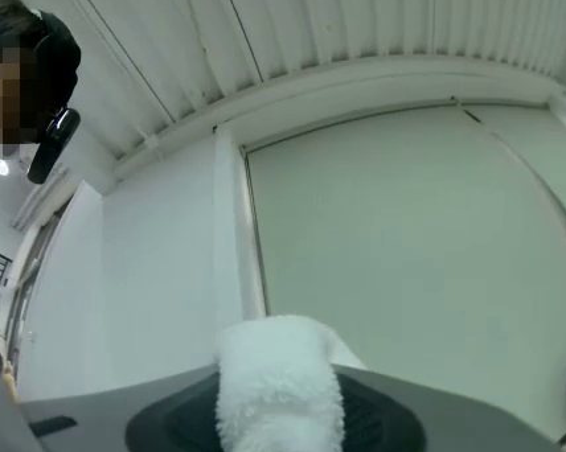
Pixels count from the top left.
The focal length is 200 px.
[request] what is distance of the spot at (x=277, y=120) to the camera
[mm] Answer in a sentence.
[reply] Measured from the camera, the spot at (x=277, y=120) is 1296 millimetres away.
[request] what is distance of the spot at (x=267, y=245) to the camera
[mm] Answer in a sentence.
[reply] Measured from the camera, the spot at (x=267, y=245) is 855 millimetres away.
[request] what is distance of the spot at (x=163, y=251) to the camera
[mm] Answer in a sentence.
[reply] Measured from the camera, the spot at (x=163, y=251) is 789 millimetres away.
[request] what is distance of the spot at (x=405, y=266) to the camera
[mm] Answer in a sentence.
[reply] Measured from the camera, the spot at (x=405, y=266) is 669 millimetres away.
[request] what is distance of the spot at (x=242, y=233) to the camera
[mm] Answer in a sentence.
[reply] Measured from the camera, the spot at (x=242, y=233) is 764 millimetres away.
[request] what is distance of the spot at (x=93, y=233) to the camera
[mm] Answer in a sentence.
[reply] Measured from the camera, the spot at (x=93, y=233) is 1114 millimetres away.
